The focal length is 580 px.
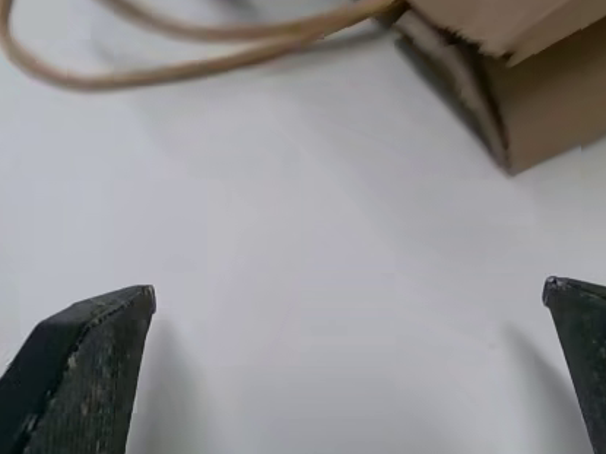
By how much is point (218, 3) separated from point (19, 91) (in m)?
0.065

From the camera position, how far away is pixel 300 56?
0.170 metres

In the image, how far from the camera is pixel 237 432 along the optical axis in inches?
4.59

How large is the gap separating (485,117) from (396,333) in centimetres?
6.0

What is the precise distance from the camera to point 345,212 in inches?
5.72

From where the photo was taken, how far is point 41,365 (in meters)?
0.069

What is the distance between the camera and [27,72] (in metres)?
0.170

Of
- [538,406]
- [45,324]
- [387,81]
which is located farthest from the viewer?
[387,81]

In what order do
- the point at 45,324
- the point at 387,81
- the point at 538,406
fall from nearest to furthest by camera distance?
the point at 45,324 < the point at 538,406 < the point at 387,81

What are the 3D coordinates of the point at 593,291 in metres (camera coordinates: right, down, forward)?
(0.046, 0.010, 0.092)

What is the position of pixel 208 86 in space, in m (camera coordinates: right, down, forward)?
(-0.027, -0.040, 0.165)

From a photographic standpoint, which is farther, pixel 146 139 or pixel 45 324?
pixel 146 139

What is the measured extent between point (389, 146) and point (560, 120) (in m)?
0.042

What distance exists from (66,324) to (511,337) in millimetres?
93

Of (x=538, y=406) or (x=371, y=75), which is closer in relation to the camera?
(x=538, y=406)

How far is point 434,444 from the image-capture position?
115 mm

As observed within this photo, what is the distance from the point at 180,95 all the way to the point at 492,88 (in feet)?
0.274

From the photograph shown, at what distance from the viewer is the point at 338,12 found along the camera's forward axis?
16.4cm

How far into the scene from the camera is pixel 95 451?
0.074 meters

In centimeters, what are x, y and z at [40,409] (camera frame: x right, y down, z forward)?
(-2.9, 2.0, 6.2)

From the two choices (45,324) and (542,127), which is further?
(542,127)

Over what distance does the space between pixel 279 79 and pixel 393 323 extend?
0.079 m

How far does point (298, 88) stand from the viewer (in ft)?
0.540
